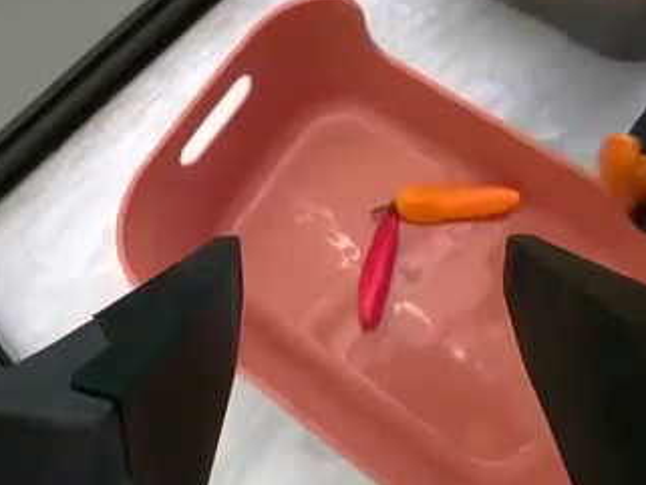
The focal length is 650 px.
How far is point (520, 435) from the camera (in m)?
0.276
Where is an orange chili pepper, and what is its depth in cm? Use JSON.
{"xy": [427, 204], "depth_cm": 30.1}
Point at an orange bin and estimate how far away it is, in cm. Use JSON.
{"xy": [411, 391], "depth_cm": 28.7}
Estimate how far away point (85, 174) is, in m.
0.350
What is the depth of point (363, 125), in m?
0.330
